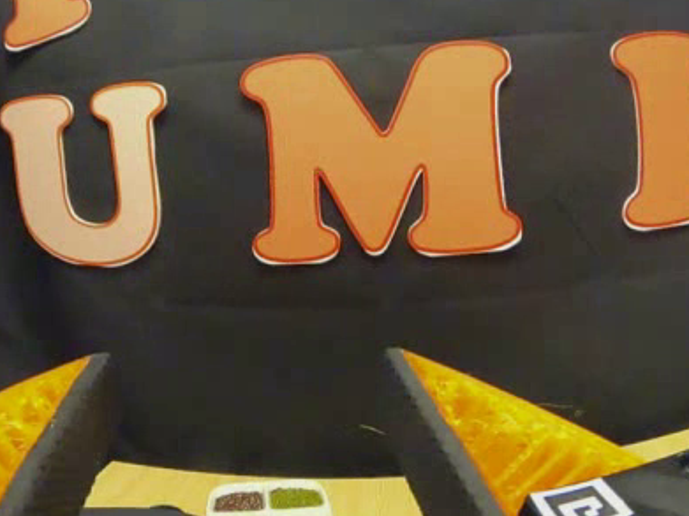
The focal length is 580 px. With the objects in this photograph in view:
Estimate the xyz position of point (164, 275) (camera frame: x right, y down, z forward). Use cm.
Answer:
(-27.2, 3.7, 83.2)

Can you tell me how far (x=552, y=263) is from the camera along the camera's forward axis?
29.48 inches

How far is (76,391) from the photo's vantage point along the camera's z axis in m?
0.13

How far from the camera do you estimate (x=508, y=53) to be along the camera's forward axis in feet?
2.30

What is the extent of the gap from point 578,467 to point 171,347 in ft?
2.71

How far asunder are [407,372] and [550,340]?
688mm

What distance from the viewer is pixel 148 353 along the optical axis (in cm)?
86.6

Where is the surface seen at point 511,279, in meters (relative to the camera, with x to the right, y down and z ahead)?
(0.231, 0.041, 0.759)

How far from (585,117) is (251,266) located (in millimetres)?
530

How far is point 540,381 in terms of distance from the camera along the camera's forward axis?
78.0cm

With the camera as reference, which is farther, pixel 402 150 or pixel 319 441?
pixel 319 441

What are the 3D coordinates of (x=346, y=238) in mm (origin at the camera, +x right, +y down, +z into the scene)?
(3, -30, 780)

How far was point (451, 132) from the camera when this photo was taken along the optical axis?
2.383ft

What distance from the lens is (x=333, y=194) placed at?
765mm

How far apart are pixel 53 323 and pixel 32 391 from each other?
36.21 inches

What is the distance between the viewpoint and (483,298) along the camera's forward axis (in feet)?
2.52

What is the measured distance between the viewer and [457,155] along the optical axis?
2.403ft

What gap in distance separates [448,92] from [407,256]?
256mm

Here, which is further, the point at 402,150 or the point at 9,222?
the point at 9,222

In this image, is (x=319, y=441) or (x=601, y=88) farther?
(x=319, y=441)

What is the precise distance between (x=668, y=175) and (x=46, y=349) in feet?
3.63
